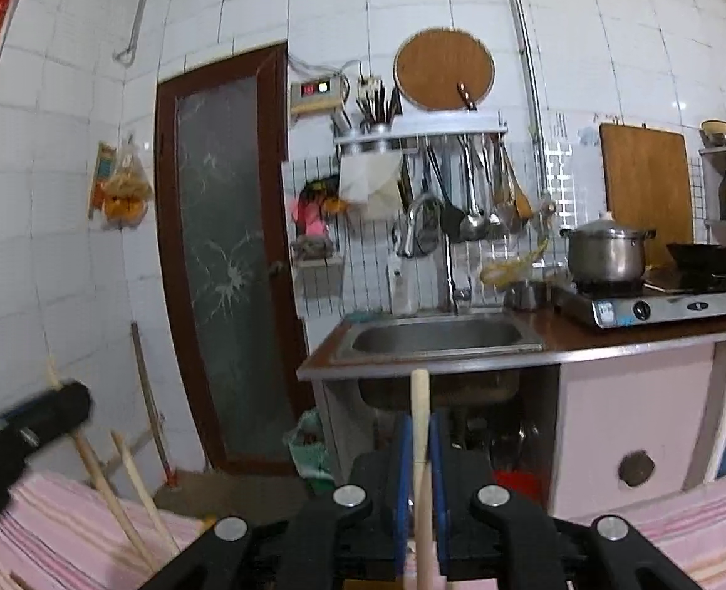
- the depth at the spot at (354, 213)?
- 1317 millimetres
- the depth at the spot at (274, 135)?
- 1373 millimetres
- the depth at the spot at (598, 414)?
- 818 millimetres
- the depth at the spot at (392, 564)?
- 63 millimetres
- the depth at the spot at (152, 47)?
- 1380 millimetres
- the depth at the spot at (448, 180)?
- 1242 millimetres
